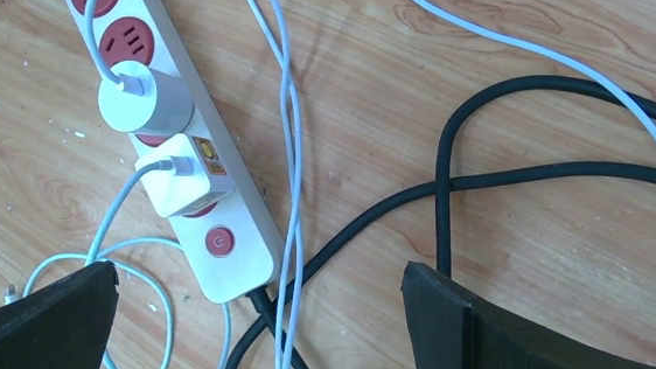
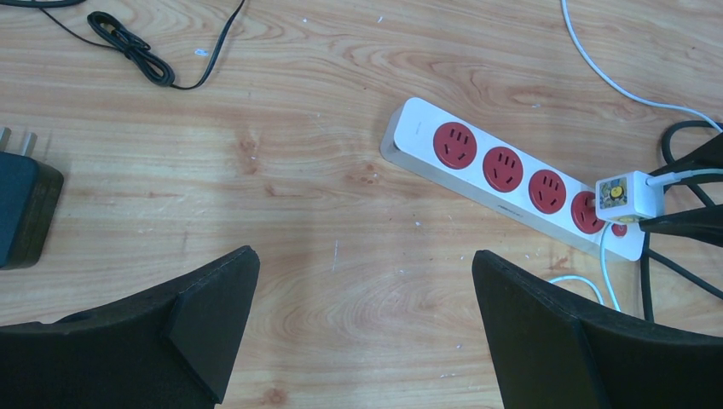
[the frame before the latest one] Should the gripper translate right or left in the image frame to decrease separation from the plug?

left

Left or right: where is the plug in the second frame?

left

